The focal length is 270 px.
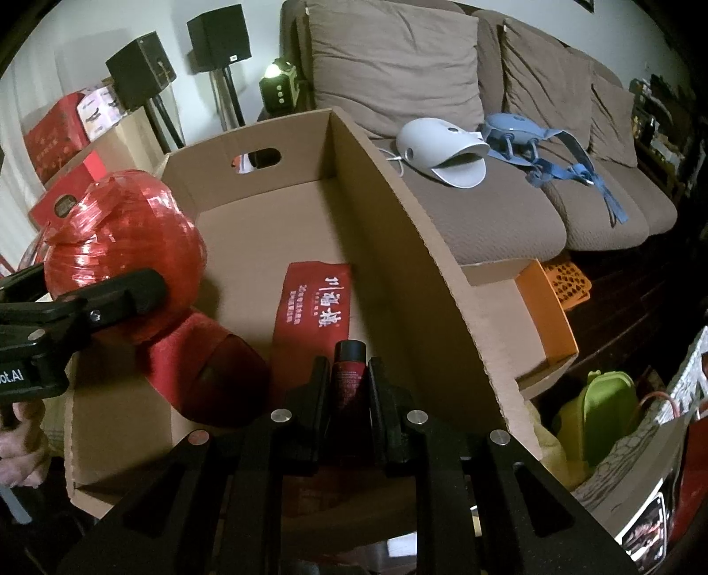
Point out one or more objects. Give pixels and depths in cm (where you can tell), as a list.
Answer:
- green container (606,412)
- blue strapped massager (522,133): 55.6 cm
- box (398,266): 19.1 cm
- orange crate (567,279): 71.3 cm
- small dark red bottle (350,367): 11.5 cm
- brown sofa (487,212): 49.4 cm

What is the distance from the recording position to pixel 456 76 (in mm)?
584

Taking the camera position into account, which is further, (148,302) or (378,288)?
(378,288)

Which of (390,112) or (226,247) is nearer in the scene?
(226,247)

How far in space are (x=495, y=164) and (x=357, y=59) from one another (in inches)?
18.64

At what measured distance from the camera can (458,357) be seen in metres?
0.122

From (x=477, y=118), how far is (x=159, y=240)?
0.911m

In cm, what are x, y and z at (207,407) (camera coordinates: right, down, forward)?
(-8.3, 6.8, 13.8)

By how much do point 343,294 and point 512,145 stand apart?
0.749m

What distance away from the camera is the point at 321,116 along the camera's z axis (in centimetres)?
29.6

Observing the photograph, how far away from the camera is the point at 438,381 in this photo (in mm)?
152

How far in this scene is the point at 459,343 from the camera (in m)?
0.120

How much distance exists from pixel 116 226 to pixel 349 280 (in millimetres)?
194

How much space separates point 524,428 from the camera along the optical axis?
0.267ft

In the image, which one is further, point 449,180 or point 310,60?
point 310,60

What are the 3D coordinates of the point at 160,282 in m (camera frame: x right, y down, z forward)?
(-0.087, -0.005, 0.106)

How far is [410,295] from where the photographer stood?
0.179 m

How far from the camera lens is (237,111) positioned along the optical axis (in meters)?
0.777
